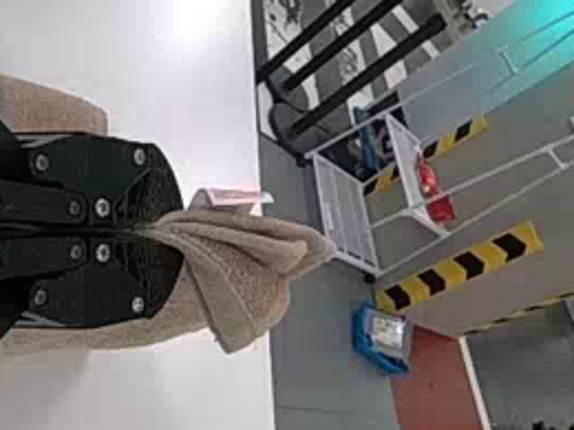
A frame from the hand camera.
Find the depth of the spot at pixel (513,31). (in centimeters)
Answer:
222.7 centimeters.
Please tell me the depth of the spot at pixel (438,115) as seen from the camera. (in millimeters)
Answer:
Somewhere near 2373 millimeters.
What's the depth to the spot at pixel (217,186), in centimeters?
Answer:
Roughly 51.7 centimeters from the viewpoint.
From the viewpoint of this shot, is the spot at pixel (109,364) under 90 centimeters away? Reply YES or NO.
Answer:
YES
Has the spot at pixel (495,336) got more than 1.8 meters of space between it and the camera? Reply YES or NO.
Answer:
YES
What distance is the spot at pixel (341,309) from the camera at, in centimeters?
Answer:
It's about 203.6 centimeters away.
